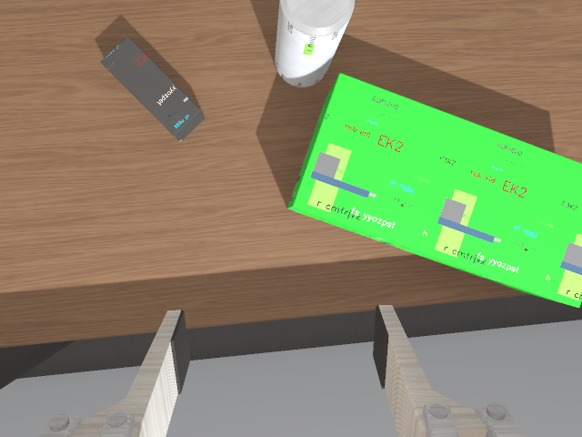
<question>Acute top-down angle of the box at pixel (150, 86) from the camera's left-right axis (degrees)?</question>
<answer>45 deg</answer>
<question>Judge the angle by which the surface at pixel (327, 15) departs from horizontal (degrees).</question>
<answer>0 deg</answer>
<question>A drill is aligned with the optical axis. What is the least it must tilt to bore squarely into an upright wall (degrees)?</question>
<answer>86 deg</answer>
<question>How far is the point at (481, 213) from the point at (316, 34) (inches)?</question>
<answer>7.7 in</answer>
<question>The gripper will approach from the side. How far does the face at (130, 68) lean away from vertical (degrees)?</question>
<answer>90 deg</answer>
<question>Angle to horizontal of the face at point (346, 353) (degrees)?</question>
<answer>90 deg</answer>
